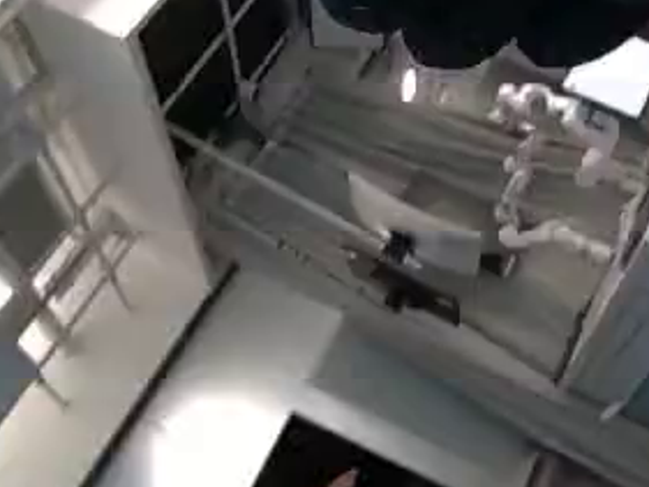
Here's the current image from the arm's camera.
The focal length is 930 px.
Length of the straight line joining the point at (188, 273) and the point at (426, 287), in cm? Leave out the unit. 121.9
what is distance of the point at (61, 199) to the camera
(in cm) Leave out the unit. 383.2
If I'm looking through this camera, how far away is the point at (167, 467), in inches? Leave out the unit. 165.1
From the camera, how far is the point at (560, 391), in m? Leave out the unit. 3.992
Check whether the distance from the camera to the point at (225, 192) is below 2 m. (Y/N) N
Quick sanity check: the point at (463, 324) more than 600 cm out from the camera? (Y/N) N
